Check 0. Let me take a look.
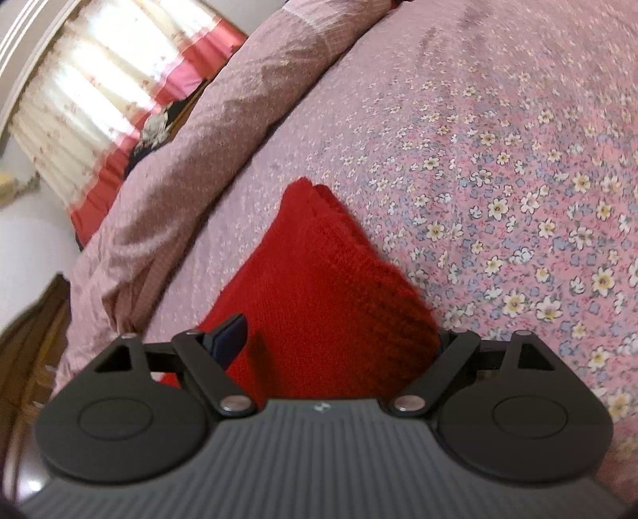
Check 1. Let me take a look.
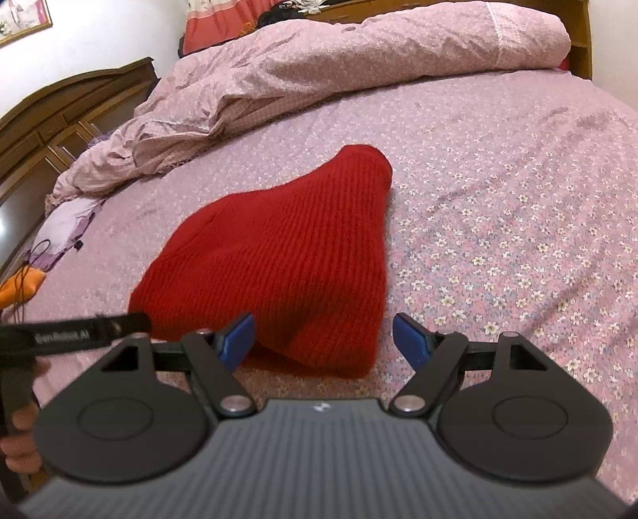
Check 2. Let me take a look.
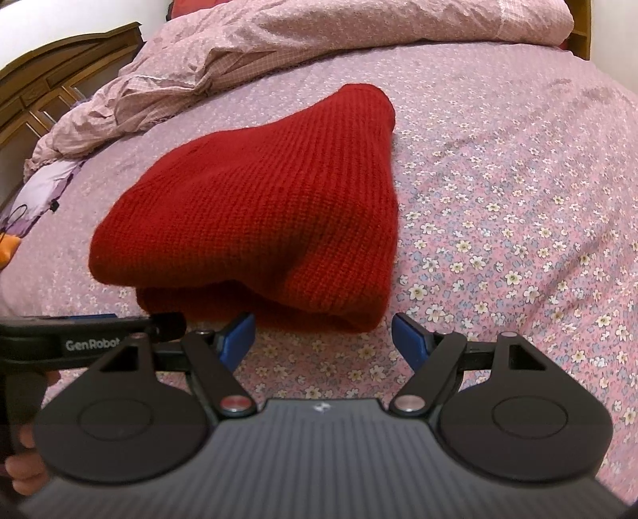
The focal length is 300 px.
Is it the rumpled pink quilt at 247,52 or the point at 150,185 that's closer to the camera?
the point at 150,185
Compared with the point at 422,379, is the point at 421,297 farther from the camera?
yep
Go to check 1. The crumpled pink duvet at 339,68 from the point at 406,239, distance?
about 0.525 metres
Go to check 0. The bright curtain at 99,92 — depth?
about 1.757 metres
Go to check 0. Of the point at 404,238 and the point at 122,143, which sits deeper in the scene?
the point at 122,143
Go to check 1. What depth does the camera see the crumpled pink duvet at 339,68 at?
about 0.608 metres
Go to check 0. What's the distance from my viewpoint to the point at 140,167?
about 1.063 metres
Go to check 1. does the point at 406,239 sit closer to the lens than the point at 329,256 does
nope
